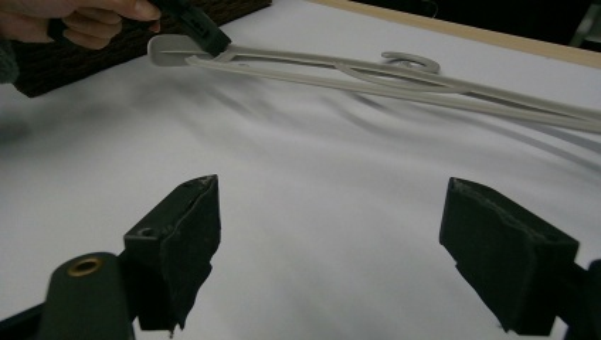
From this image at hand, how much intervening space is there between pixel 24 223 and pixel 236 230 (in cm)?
16.0

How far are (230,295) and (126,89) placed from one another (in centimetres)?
28.9

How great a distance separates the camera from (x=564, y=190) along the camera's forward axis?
21.0 centimetres

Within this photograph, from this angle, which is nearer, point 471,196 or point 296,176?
point 471,196

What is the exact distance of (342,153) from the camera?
0.831 feet

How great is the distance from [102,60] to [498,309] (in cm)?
46.0

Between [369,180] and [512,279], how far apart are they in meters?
0.161

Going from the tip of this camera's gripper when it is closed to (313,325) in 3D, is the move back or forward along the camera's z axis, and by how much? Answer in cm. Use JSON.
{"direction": "forward", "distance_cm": 5.0}

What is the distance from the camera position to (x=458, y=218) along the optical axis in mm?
88

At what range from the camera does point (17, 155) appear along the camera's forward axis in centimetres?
28.2

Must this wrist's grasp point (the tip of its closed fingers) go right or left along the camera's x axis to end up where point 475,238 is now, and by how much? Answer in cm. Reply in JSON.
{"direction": "right", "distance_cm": 3.8}

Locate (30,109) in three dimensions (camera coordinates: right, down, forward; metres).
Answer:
(-0.297, -0.066, 0.337)

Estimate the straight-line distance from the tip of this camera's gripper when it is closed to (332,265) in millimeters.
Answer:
89

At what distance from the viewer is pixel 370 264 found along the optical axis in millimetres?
184

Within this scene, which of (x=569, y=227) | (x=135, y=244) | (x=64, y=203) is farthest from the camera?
(x=64, y=203)

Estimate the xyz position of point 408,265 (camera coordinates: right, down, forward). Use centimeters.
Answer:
(6.4, 5.6, 18.1)

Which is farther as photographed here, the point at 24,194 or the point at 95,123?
the point at 95,123

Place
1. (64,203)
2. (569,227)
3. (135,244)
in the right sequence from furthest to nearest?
(64,203) > (569,227) > (135,244)

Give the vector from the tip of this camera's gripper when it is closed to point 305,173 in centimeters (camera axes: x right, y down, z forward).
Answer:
(-0.5, -0.4, 12.8)

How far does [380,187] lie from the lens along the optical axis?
225 millimetres

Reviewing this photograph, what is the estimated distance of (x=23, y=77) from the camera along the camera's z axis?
0.337 metres

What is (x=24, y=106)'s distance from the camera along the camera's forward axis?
341mm

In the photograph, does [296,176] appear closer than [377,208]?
No

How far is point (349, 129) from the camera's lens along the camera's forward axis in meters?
0.275

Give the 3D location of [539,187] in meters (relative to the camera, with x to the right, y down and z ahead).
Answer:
(0.168, 0.013, 0.214)

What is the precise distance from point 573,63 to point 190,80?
0.419 m

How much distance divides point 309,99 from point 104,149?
0.649 ft
